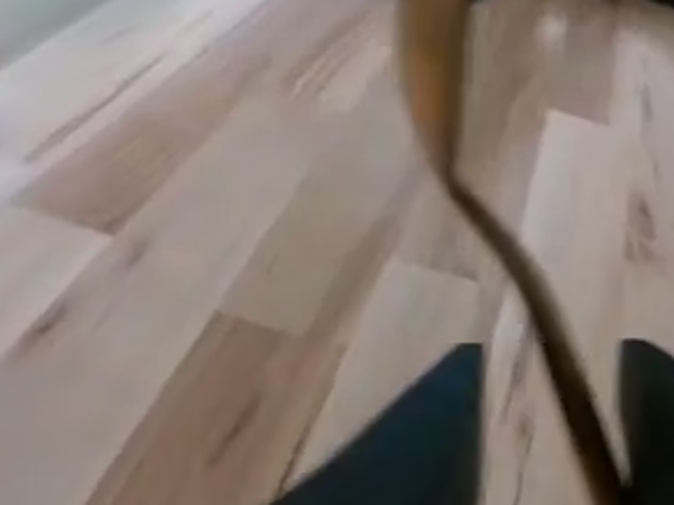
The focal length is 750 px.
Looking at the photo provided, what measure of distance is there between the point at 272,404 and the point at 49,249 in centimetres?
9.3

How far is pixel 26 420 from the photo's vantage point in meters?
0.22

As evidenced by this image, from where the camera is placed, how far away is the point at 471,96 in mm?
372

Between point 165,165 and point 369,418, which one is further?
point 165,165

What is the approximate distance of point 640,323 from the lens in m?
0.26

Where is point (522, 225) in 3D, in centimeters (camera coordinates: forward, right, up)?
(29.9, 7.6, 1.1)

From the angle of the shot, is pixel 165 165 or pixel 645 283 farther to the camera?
pixel 165 165

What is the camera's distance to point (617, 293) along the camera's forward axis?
27.4cm

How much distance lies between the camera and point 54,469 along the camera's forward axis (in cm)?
20.6

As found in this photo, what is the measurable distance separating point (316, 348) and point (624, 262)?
0.433 feet

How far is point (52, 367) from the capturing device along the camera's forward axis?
22.9cm

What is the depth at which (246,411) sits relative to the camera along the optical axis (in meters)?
0.22

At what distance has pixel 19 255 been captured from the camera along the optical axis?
0.26m

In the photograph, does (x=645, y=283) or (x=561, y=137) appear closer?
(x=645, y=283)

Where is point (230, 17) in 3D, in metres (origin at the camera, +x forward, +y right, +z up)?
(0.402, -0.052, 0.120)

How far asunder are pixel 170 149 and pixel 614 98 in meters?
0.23

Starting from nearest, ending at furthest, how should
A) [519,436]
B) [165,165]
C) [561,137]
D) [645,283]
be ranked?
[519,436]
[645,283]
[165,165]
[561,137]

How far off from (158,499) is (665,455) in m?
0.15

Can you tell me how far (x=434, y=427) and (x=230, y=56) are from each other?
0.32m

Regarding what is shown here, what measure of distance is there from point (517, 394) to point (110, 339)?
0.12 m

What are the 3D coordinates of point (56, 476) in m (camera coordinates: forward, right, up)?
(0.204, -0.068, -0.056)

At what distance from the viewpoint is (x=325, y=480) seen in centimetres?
6.6

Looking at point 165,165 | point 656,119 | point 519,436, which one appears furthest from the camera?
point 656,119
